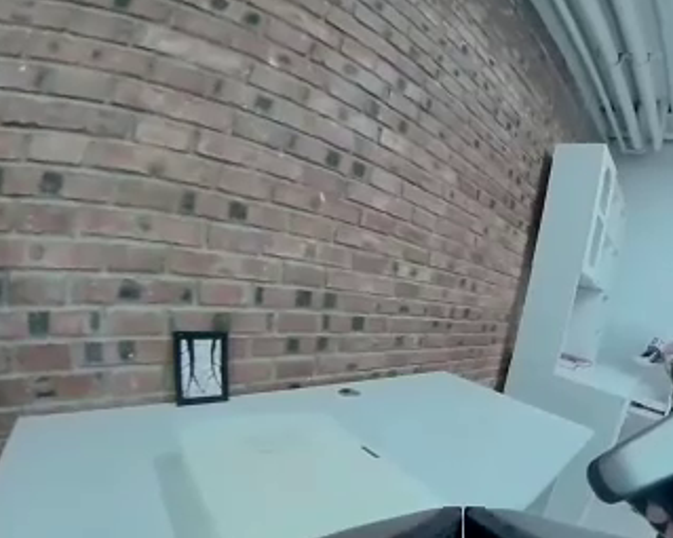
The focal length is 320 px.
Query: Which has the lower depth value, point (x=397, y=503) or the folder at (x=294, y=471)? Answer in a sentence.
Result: It looks like point (x=397, y=503) is nearer.
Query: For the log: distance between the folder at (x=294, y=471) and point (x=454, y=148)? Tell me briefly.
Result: Estimated: 109.7 cm.
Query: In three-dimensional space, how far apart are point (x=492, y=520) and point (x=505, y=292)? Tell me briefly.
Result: Straight line: 152.0 cm.
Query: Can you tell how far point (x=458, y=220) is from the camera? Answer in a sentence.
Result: I'd estimate 114.1 cm.
